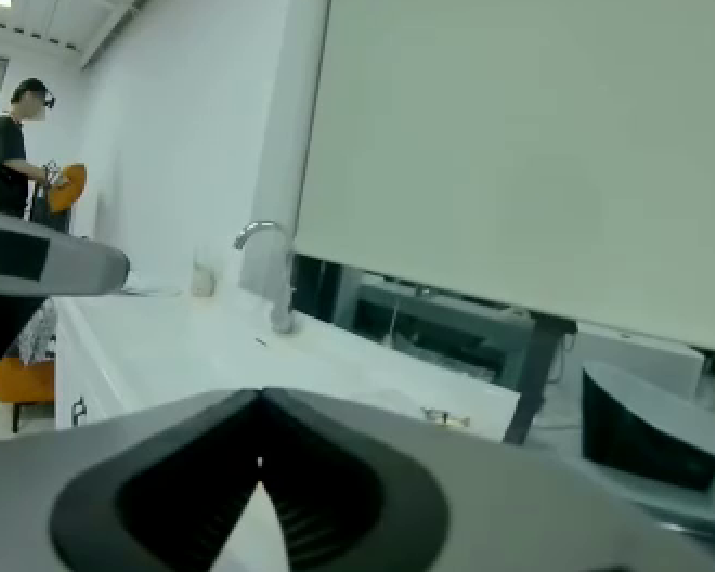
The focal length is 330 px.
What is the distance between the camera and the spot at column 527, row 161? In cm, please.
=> It's 68.0 centimeters away.
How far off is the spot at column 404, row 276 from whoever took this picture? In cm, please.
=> Somewhere near 85.2 centimeters.
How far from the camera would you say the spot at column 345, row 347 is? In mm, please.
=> It's roughly 717 millimeters from the lens.
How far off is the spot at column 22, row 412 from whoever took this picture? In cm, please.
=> About 88.1 centimeters from the camera.
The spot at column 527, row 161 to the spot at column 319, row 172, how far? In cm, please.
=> I'd say 58.6 centimeters.
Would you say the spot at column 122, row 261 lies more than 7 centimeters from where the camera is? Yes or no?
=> Yes
